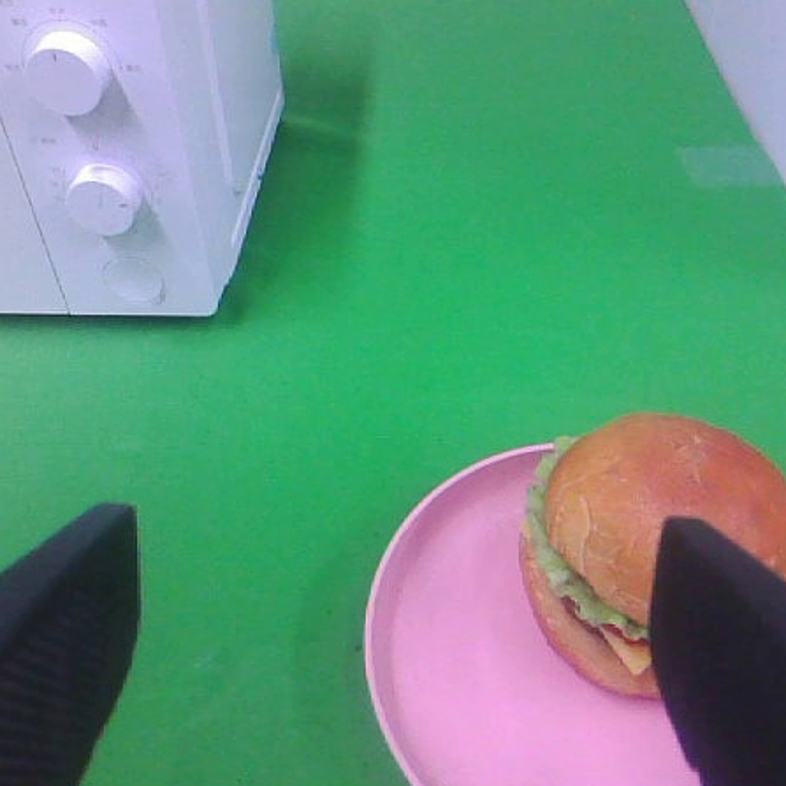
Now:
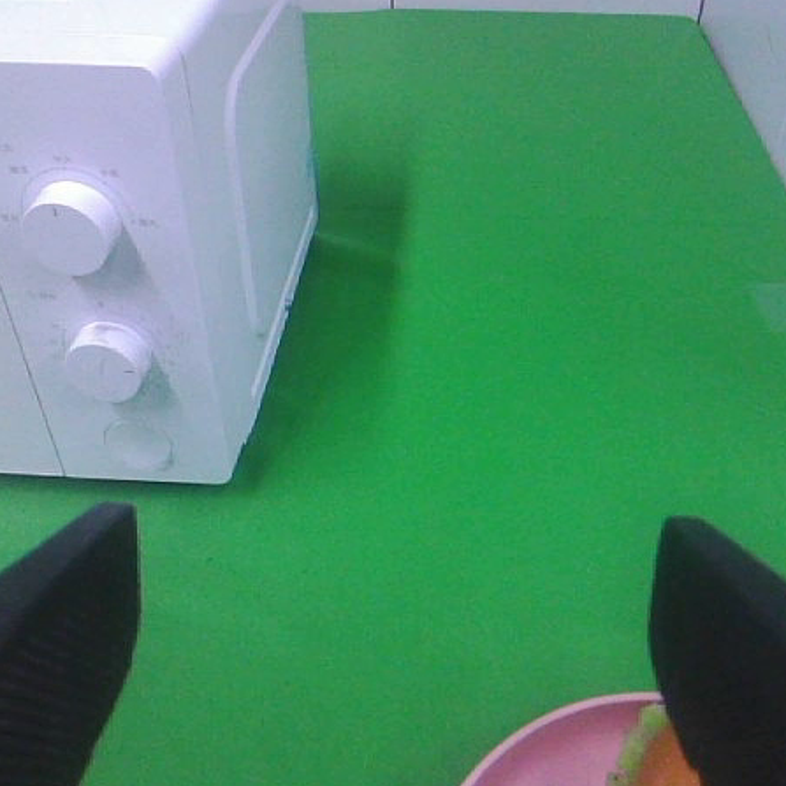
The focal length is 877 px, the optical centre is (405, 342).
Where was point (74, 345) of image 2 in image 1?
[74, 183]
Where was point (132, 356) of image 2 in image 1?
[126, 191]
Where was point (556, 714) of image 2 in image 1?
[490, 461]
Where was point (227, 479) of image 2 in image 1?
[213, 312]
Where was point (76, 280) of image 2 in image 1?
[73, 124]
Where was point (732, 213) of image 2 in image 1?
[665, 89]
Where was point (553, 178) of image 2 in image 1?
[502, 64]
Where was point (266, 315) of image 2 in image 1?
[241, 176]
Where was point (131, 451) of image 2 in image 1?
[127, 287]
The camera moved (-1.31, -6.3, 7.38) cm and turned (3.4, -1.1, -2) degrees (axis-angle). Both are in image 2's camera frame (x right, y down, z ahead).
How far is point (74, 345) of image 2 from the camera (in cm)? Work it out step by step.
Match in image 1: (74, 183)
Lens distortion: small
Corrected for the turn = (74, 183) rotated by (-3.4, 1.1, 2) degrees = (101, 226)
Parallax in y = 226 - 345 = -119 px
Pixels from centre = 226 - 342 = -116 px
Depth = (focal length × move down - pixels from centre × move ahead) / parallax = (877 × (-6.3) - (-116) × 7.38) / (-119) = (-5525.1 - (-856.08)) / (-119) = -4669.02 / (-119) = 39.2 cm
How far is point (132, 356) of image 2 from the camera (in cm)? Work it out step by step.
Match in image 1: (126, 191)
Lens distortion: small
Corrected for the turn = (126, 191) rotated by (-3.4, 1.1, 2) degrees = (151, 236)
Parallax in y = 236 - 356 = -120 px
Pixels from centre = 236 - 342 = -106 px
Depth = (focal length × move down - pixels from centre × move ahead) / parallax = (877 × (-6.3) - (-106) × 7.38) / (-120) = (-5525.1 - (-782.28)) / (-120) = -4742.82 / (-120) = 39.5 cm
